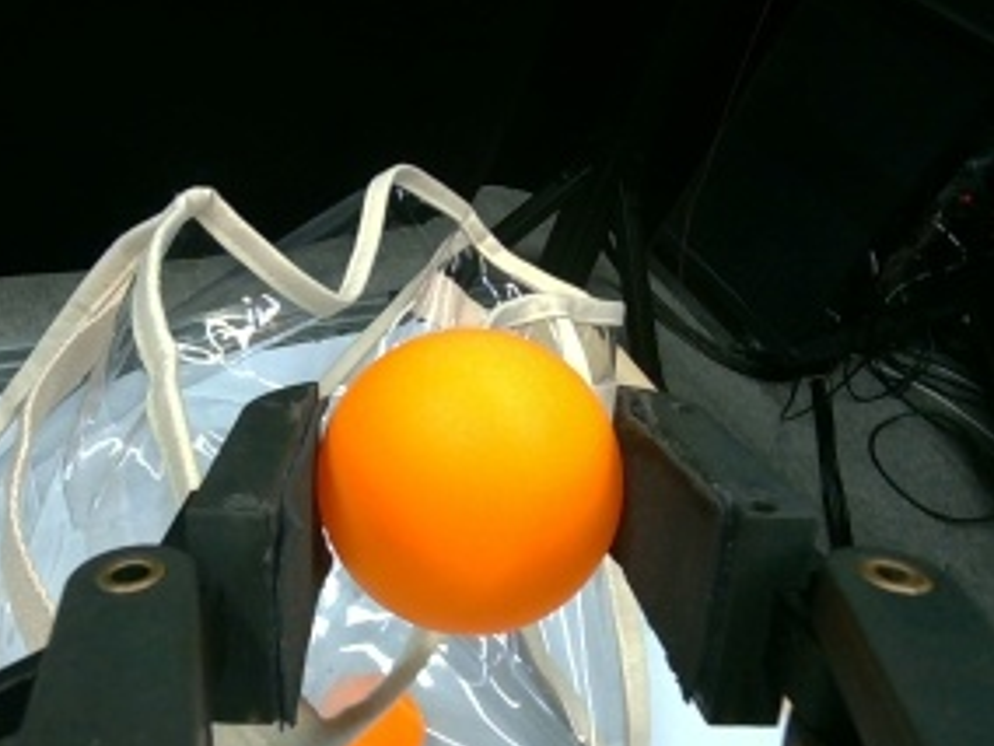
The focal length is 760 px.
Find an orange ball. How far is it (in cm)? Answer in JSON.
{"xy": [470, 464], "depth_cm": 8.4}
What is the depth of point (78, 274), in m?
1.31
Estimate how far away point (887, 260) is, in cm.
152.5
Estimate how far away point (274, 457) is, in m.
0.08
